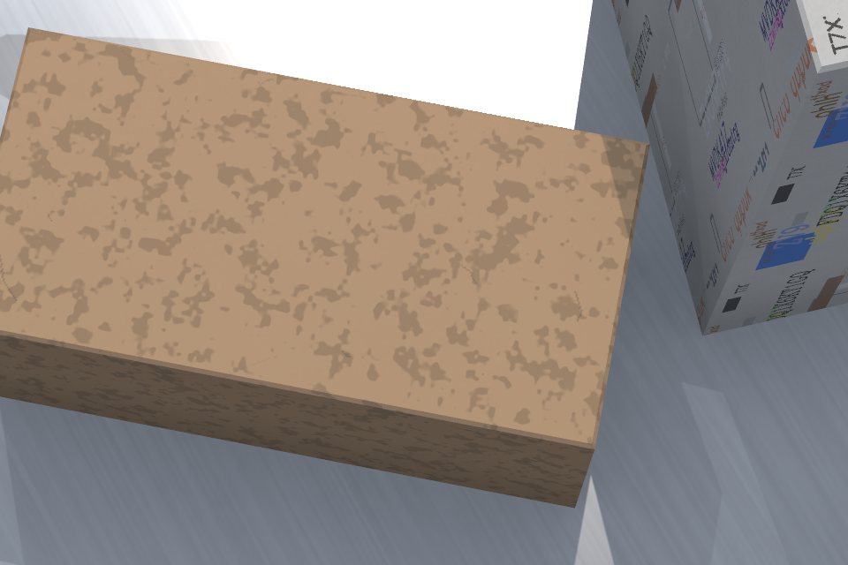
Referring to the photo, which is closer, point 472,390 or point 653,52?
point 472,390

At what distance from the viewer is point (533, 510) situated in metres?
0.57

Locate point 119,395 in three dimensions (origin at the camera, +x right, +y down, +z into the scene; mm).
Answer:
(-65, 24, 553)

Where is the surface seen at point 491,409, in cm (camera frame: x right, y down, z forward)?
(1.3, 2.5, 51.6)

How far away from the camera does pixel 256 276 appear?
1.716 ft

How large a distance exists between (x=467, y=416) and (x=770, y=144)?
0.287ft

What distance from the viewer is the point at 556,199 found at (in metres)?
0.53

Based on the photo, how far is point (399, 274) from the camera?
0.52m

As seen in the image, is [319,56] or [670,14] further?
[319,56]

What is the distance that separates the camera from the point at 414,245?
1.723 feet

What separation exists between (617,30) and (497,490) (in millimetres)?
113

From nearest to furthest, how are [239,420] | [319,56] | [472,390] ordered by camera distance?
1. [472,390]
2. [239,420]
3. [319,56]

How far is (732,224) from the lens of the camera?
0.52 m

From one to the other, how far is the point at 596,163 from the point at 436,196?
3.3cm

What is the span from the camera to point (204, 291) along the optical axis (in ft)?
1.71

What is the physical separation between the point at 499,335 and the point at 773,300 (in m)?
0.08

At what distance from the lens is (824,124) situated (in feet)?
1.48

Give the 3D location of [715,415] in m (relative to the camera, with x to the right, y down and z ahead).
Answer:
(0.065, 0.030, 0.581)

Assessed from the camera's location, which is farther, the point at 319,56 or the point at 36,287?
the point at 319,56

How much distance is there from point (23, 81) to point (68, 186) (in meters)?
0.03

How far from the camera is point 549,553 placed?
1.876 feet

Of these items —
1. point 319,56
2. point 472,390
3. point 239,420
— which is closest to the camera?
point 472,390
